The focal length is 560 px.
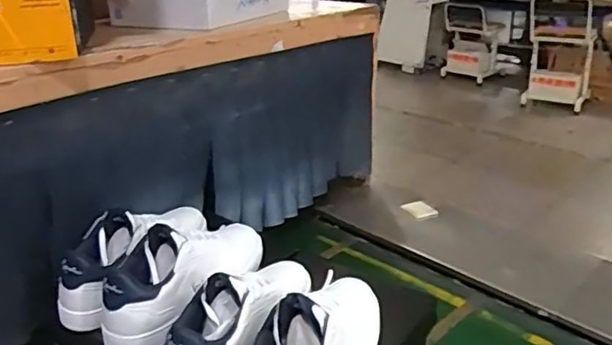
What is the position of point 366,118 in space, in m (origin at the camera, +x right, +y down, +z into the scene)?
(0.139, -0.129, 1.317)

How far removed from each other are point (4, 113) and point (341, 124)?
0.740 meters

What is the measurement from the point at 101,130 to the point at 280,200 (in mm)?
426

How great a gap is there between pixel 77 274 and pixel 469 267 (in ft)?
2.353

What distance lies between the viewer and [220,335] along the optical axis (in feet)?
2.188

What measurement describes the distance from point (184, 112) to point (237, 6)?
0.806ft

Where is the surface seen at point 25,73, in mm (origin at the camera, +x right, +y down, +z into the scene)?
(-372, -131, 704)

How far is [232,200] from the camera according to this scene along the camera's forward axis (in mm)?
1062

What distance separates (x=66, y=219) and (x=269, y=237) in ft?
1.366

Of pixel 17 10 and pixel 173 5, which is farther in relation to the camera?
pixel 173 5

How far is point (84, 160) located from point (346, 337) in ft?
1.485

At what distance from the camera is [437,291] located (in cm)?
104.6

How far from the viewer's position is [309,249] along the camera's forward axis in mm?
1148

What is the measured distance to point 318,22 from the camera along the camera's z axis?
3.647ft

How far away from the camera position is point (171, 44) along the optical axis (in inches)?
34.20

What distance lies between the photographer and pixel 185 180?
3.175 feet

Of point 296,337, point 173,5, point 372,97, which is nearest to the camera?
point 296,337

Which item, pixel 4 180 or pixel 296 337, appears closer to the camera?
pixel 296 337

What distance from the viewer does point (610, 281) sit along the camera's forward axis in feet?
3.482

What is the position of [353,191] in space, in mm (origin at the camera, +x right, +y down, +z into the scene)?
(107, 43, 1319)

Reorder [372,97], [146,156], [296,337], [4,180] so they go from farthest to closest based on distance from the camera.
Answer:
[372,97], [146,156], [4,180], [296,337]

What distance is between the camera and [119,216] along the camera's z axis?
811 millimetres
